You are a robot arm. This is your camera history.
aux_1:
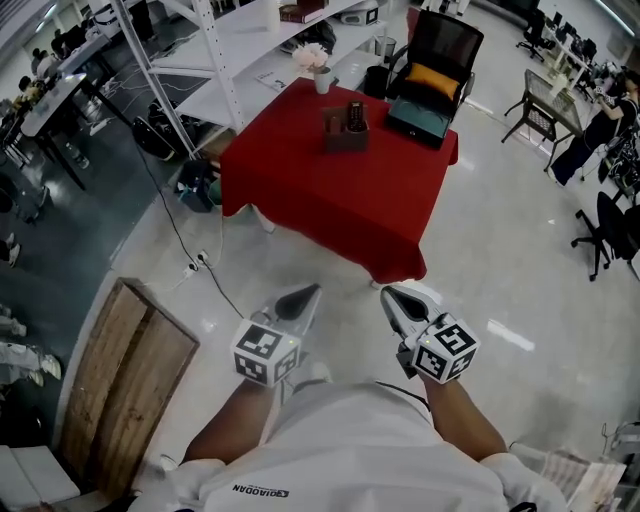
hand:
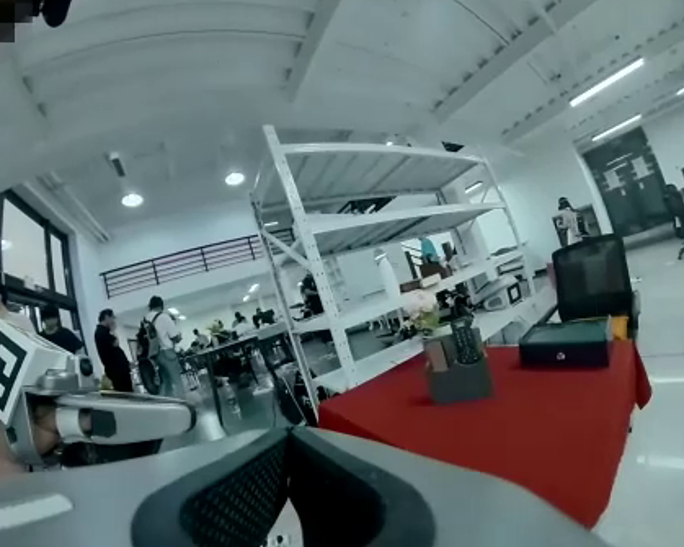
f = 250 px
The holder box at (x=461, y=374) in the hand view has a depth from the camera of 0.6 m.
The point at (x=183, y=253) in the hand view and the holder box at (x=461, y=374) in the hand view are 6.9 m apart.
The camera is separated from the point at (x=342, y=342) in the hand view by 1.0 m.
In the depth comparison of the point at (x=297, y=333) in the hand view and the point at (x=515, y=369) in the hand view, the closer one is the point at (x=515, y=369) in the hand view.
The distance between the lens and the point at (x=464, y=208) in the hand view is 1.7 m.
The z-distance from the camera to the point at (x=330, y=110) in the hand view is 2.1 m.
